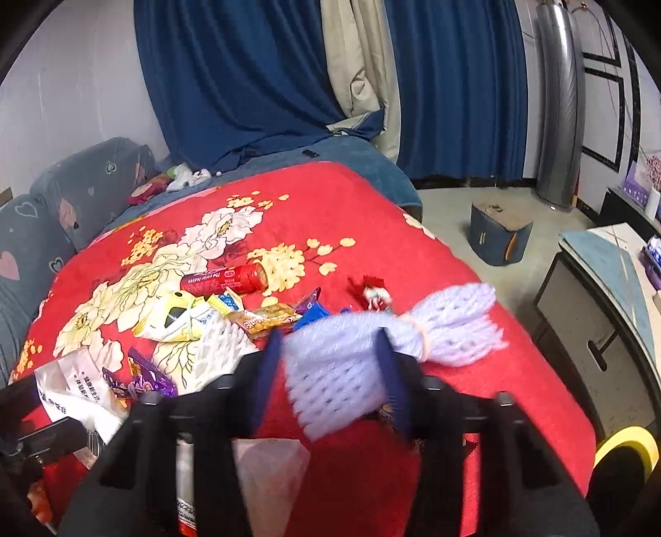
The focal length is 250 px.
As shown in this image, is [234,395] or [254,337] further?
[254,337]

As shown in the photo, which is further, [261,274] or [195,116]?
[195,116]

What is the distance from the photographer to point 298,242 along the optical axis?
306 millimetres

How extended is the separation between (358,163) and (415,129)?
879 millimetres

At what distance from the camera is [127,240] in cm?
40.2

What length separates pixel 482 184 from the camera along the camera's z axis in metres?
1.704

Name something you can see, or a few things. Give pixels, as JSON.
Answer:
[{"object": "white foam fruit net", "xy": [351, 355]}]

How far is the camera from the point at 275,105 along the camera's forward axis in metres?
1.295

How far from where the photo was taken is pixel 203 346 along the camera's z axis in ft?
0.488

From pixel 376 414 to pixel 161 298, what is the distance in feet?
0.808

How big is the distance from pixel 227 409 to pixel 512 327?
0.222 metres

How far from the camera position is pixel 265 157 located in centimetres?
119.3

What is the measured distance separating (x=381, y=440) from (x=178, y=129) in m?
1.647

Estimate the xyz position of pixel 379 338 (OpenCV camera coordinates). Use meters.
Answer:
(0.025, 0.033, 0.120)

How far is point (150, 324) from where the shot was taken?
196 millimetres

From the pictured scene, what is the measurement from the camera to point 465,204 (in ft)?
4.997

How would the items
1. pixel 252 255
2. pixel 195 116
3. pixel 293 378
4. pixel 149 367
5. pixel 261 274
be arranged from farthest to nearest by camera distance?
1. pixel 195 116
2. pixel 252 255
3. pixel 261 274
4. pixel 149 367
5. pixel 293 378

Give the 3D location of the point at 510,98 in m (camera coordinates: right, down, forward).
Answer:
(1.309, -1.243, 1.140)
